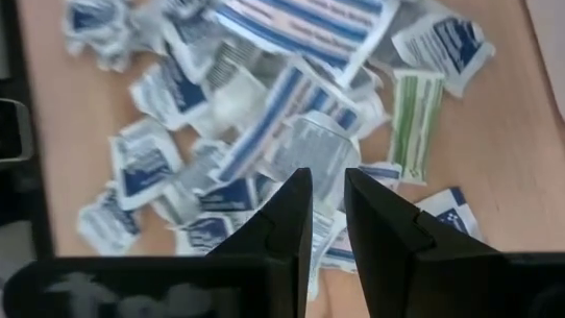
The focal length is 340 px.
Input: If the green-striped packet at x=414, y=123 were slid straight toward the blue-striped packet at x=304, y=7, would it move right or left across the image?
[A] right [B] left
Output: B
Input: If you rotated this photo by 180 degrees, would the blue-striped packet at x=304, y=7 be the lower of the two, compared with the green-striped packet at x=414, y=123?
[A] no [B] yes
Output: B
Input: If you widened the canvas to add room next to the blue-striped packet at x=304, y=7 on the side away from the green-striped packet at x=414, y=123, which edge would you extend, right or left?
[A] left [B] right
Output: A
